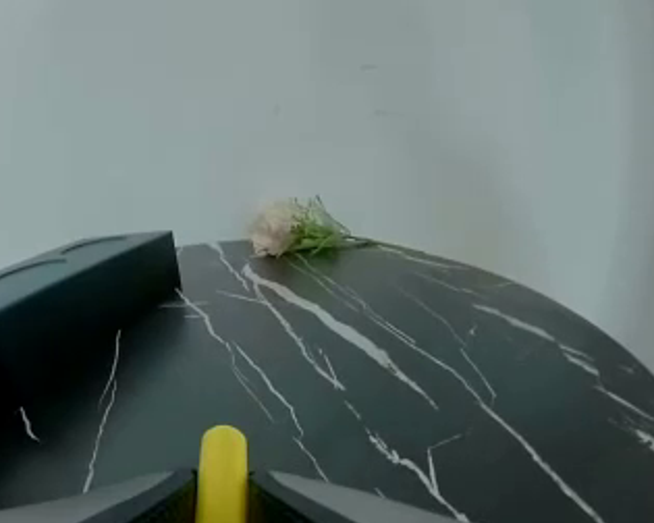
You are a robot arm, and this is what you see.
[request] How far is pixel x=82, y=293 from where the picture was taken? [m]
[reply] 0.187 metres.
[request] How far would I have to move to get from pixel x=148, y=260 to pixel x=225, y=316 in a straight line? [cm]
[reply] 9.7 centimetres.
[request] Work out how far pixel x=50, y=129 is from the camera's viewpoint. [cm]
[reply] 48.2 centimetres.
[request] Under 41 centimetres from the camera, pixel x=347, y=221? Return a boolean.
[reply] False
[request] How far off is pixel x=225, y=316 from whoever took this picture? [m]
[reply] 0.263 metres.
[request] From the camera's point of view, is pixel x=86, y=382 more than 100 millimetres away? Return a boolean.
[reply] True
